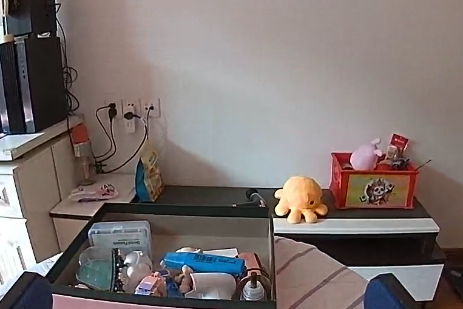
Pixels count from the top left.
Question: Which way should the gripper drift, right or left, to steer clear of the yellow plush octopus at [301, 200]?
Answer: Left.

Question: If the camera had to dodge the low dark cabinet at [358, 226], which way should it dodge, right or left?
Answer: Left.

